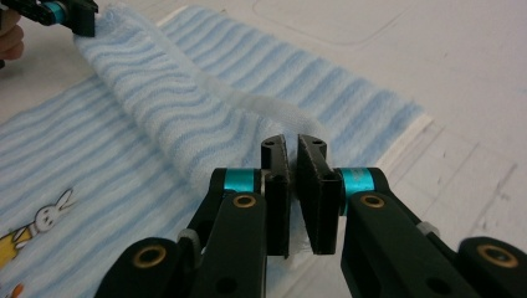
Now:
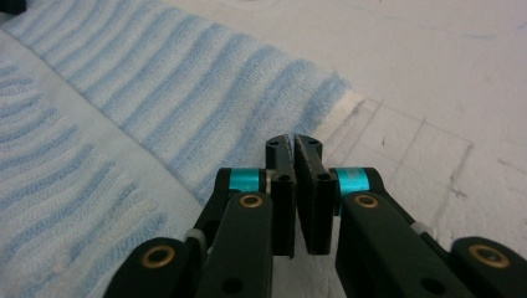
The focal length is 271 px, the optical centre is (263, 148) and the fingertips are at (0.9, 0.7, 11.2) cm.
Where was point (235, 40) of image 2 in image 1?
[336, 70]
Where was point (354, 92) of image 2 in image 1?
[426, 115]
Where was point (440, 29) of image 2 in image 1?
[494, 81]
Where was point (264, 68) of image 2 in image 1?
[360, 94]
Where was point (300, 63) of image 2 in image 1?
[386, 92]
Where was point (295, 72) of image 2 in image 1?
[383, 98]
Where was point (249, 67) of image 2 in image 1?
[348, 91]
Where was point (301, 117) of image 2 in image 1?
[383, 129]
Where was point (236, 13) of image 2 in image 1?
[329, 52]
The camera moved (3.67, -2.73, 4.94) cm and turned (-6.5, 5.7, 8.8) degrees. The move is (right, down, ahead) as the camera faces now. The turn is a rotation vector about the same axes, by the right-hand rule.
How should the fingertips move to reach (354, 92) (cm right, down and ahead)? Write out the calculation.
Same point in image 1: (426, 115)
Lens distortion: small
Corrected for the turn = (426, 115) rotated by (6.5, -5.7, -8.8) degrees = (386, 64)
Disparity in x = 386 - 354 = 32 px
Pixels from centre = 386 - 263 = 123 px
Depth = (focal length × move right - pixels from centre × move ahead) / disparity = (271 × 3.67 - 123 × 4.94) / 32 = (994.57 - 607.62) / 32 = 386.95 / 32 = 12.1 cm
Right of the camera = (x - centre x) × depth / focal length = (354 - 263) × 12.1 / 271 = 4.1 cm
Down from the camera = (y - centre y) × depth / focal length = (92 - 148) × 12.1 / 271 = -2.5 cm
Offset = (right, down, depth) - fingertips = (4.1, -2.5, 12.1) - (0.9, 0.7, 11.2) = (3.2, -3.2, 0.9) cm
Between the fingers? no
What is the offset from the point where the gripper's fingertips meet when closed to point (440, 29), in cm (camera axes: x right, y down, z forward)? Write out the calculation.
Same point in image 1: (494, 81)
Lens distortion: small
Corrected for the turn = (494, 81) rotated by (6.5, -5.7, -8.8) degrees = (445, 22)
Disparity in y = 22 - 29 = -7 px, too small to triangulate
Depth ≈ 14.2 cm
Right of the camera = (x - centre x) × depth / focal length = (440 - 263) × 14.2 / 271 = 9.3 cm
Down from the camera = (y - centre y) × depth / focal length = (29 - 148) × 14.2 / 271 = -6.2 cm
Offset = (right, down, depth) - fingertips = (9.3, -6.2, 14.2) - (0.9, 0.7, 11.2) = (8.4, -6.9, 3.0) cm
Between the fingers? no
